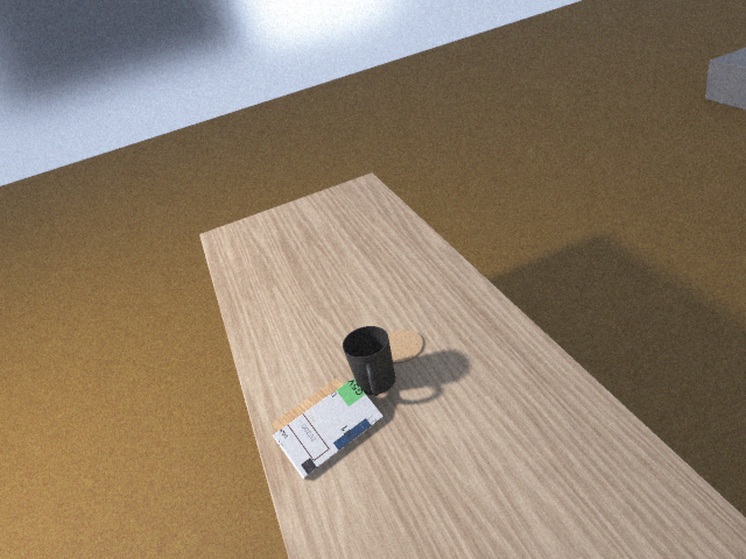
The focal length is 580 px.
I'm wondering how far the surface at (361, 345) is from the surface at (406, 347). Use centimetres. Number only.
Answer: 9.9
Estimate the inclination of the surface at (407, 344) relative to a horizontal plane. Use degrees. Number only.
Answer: 0
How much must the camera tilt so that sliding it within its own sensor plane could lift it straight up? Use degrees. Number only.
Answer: 34
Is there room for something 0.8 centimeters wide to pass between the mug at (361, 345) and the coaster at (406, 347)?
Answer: Yep
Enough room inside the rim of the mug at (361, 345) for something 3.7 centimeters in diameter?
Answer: Yep
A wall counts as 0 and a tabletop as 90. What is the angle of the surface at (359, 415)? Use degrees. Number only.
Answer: 58
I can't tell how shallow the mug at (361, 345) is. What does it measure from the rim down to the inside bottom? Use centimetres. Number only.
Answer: 9.2
